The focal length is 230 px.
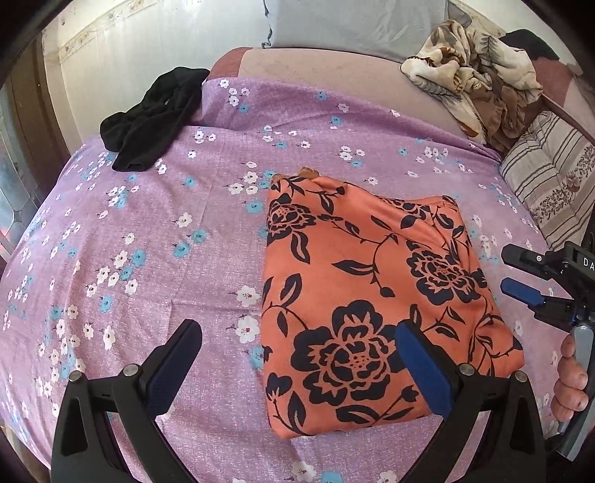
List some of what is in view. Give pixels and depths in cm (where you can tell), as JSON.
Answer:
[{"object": "striped pillow", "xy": [550, 178]}, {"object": "grey pillow", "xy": [353, 22]}, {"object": "purple flowered bedsheet", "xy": [148, 242], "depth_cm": 25.6}, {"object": "black garment", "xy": [152, 119], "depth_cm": 36.5}]

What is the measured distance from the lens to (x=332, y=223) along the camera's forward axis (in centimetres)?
21.8

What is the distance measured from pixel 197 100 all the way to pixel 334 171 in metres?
0.396

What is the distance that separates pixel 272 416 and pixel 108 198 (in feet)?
1.445

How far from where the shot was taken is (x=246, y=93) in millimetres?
399

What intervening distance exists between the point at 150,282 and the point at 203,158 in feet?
0.855

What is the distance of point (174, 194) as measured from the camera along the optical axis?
1.031 ft

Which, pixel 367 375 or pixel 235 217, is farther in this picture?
pixel 235 217

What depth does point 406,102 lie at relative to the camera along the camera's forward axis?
0.404m

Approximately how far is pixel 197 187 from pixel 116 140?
0.299 m

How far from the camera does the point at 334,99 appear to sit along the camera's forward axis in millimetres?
400

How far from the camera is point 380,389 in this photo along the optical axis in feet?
0.392

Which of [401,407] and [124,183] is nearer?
[401,407]

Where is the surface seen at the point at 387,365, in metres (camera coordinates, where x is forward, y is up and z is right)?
(0.130, -0.072, 0.060)

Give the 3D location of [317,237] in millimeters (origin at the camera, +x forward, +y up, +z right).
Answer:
(196, 15, 18)

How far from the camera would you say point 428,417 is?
0.139m

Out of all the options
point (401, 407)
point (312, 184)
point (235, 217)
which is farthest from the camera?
point (235, 217)

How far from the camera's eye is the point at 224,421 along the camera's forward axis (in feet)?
0.473
